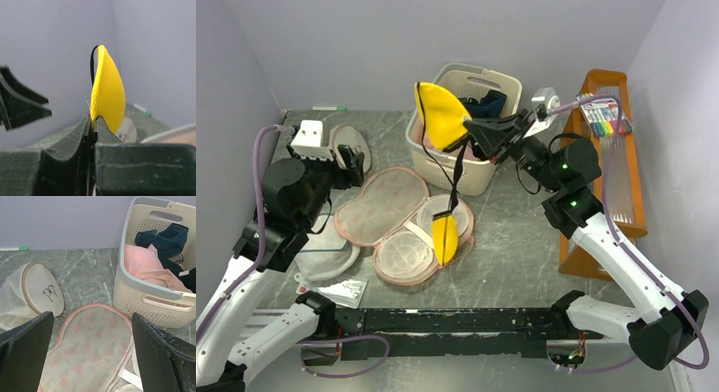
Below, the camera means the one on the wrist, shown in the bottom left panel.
Input: Tell me the distance from the viewpoint to the laundry basket at column 171, row 306. A rough figure will do.
Output: Approx. 41 centimeters
Input: Tell me the distance from the viewpoint to the table at column 86, row 269. A rough figure will do.
Output: Approx. 63 centimeters
Input: Tell me the distance from the viewpoint to the pink garment at column 143, row 263. A rough figure will do.
Output: Approx. 49 centimeters
Input: Tell me the distance from the viewpoint to the surface at column 97, row 217. A rough figure will do.
Output: Approx. 60 centimeters
Input: Tell me the distance from the viewpoint to the surface at column 41, row 266. A rough figure will do.
Output: Approx. 49 centimeters
